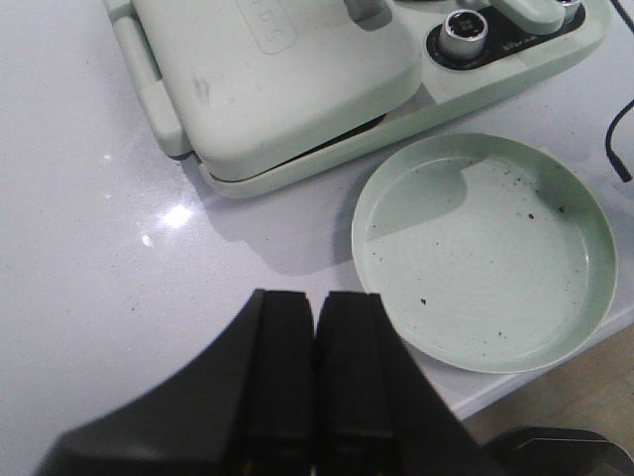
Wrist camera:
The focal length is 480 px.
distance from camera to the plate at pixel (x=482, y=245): 36.6 cm
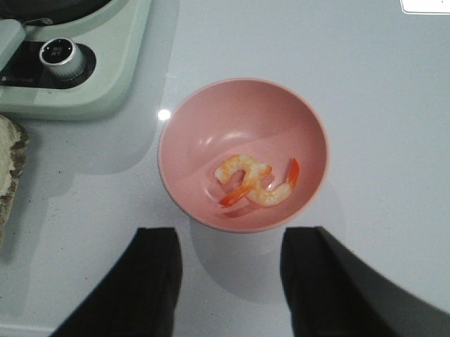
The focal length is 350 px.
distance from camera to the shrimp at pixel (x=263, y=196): 29.6 cm
